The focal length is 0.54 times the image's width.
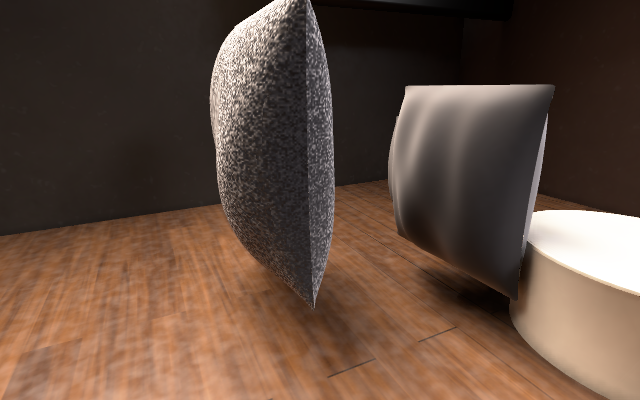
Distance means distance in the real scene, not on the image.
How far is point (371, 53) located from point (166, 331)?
79.72 inches

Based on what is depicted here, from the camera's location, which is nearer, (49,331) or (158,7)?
(49,331)

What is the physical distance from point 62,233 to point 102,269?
55.8 cm

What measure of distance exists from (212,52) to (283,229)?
4.785 ft

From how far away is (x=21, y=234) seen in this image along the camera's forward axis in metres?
1.757

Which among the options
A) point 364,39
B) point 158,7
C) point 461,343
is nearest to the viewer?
point 461,343

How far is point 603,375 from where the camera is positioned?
31.15 inches

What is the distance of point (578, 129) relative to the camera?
201.0cm

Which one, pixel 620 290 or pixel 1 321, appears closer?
pixel 620 290

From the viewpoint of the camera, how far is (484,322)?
1.058m

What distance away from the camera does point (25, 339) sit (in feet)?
3.335

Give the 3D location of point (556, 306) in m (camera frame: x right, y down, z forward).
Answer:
(0.568, 0.256, 0.858)

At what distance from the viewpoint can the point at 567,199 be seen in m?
2.119

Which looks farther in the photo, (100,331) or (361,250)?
(361,250)

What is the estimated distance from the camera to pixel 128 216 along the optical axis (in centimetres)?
196.5

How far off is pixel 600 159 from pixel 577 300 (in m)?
1.533

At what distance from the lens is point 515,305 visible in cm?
102.8

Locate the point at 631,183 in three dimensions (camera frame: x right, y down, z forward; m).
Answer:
(1.590, -0.084, 1.823)

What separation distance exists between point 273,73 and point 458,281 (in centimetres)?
97.0

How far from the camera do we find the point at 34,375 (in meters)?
0.888

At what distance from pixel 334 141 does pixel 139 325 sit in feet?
5.443

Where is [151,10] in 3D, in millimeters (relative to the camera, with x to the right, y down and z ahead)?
(-829, -933, 1758)

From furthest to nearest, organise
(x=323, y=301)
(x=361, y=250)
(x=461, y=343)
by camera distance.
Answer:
(x=361, y=250)
(x=323, y=301)
(x=461, y=343)
